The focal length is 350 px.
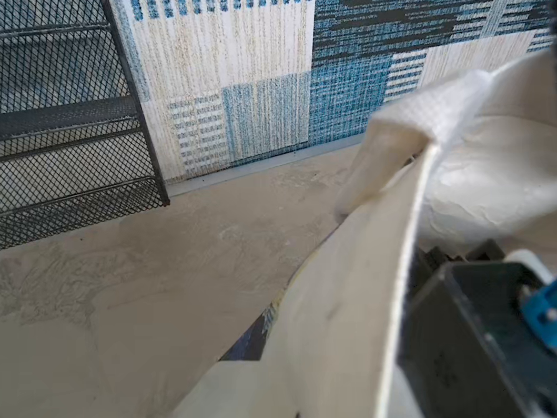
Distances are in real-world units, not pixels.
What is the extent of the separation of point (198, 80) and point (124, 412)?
0.337 metres

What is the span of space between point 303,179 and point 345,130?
0.148 meters

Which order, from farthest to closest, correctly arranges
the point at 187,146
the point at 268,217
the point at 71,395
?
the point at 187,146, the point at 268,217, the point at 71,395

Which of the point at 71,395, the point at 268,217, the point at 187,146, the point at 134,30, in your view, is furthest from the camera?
the point at 187,146

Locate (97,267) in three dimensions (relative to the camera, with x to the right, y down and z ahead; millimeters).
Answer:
(-195, 61, 414)

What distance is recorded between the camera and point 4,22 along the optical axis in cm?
33.8

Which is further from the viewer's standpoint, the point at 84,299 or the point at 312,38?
the point at 312,38

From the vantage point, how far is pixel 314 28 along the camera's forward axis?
0.457m

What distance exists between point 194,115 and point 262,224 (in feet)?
0.512

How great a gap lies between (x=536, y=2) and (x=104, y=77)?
2.200 ft

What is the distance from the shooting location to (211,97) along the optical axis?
1.528 feet

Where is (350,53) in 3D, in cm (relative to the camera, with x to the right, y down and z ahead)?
(10.4, -20.5, 49.9)

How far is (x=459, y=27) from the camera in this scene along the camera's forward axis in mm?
540

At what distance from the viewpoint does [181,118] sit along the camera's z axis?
1.536ft

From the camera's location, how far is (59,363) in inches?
13.81

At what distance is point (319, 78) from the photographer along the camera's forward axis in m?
0.508

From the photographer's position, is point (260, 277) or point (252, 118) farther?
point (252, 118)

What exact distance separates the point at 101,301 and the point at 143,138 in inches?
6.73

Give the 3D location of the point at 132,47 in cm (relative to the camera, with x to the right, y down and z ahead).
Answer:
(-14.8, -15.7, 39.7)

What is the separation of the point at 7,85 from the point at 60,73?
0.045 m

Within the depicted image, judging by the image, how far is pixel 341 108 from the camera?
0.556m

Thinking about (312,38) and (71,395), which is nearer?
(71,395)

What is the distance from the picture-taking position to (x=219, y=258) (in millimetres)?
419
